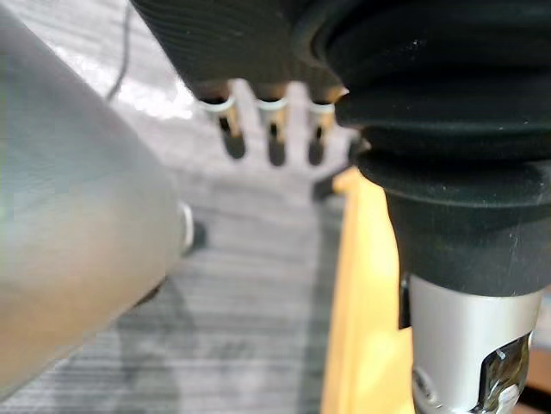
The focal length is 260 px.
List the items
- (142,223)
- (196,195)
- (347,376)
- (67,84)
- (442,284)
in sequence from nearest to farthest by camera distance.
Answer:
(442,284)
(67,84)
(142,223)
(347,376)
(196,195)

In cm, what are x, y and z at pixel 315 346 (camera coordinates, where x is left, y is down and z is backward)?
(-6.5, 28.2, -55.1)

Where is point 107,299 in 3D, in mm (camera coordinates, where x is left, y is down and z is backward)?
(71, 34, -103)

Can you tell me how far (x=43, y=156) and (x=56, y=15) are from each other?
57.6 cm

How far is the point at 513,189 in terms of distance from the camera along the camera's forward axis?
0.050 m

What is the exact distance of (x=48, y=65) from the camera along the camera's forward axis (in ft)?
0.287

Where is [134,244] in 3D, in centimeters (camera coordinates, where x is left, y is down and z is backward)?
(6.5, 1.3, -11.2)

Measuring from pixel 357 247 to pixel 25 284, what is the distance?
1.243 ft

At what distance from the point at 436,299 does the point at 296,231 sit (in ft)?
1.656

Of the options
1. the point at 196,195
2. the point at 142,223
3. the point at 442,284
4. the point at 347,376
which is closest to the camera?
the point at 442,284

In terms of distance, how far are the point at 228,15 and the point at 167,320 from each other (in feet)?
1.600

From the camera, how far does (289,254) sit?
1.829ft

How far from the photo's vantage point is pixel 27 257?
0.246ft

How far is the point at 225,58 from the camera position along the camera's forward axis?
90 mm

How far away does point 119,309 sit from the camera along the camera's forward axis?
0.375ft

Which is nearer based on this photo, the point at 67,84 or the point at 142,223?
the point at 67,84

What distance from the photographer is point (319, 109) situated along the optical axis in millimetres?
138

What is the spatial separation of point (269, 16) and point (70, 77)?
0.081 metres

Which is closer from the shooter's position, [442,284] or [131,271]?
[442,284]

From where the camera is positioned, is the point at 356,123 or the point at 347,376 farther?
the point at 347,376

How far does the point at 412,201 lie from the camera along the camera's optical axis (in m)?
0.066

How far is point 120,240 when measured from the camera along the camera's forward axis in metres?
0.104

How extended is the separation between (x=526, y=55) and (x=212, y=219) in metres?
0.494
